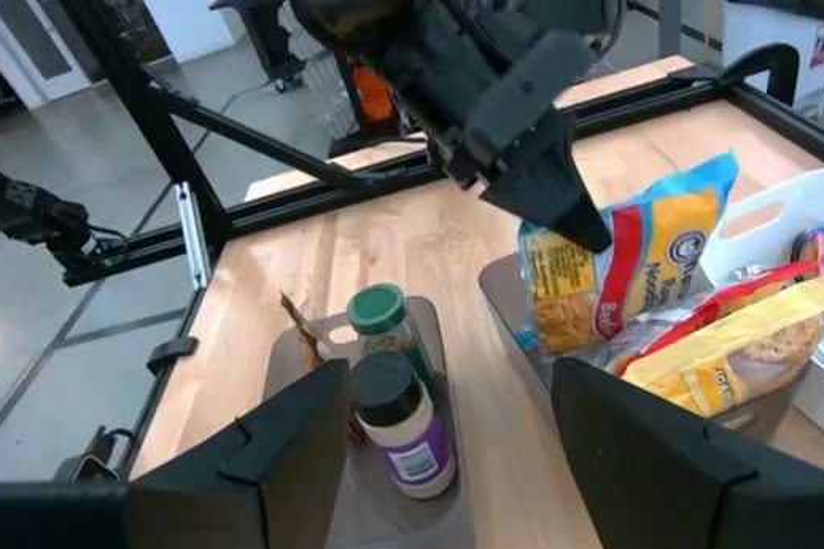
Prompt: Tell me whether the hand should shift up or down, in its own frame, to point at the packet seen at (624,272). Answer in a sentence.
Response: It's down in the gripper's frame.

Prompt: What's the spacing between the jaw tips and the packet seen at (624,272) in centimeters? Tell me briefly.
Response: About 22.1 centimetres from the packet seen at (624,272).

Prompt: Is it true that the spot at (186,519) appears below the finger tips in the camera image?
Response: Yes.

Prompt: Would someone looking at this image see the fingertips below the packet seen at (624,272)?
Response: Yes.

